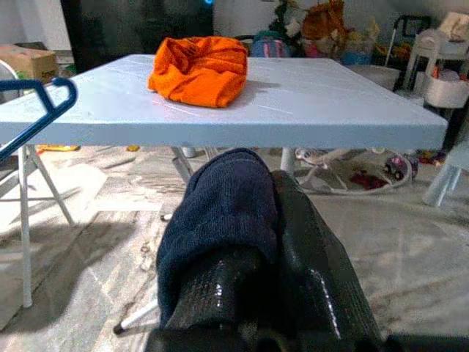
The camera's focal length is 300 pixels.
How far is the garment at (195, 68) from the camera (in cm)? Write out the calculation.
Real span ≈ 18.1 cm
Edge pixels: (154, 63), (246, 76)
Span in pixels = √((246 - 154)² + (76 - 63)²) = 93 px
Depth = focal length × real span / span in pixels = 300 × 18.1 / 93 = 58.4 cm
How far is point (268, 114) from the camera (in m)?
0.500
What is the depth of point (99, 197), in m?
1.531
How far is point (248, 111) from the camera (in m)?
0.517
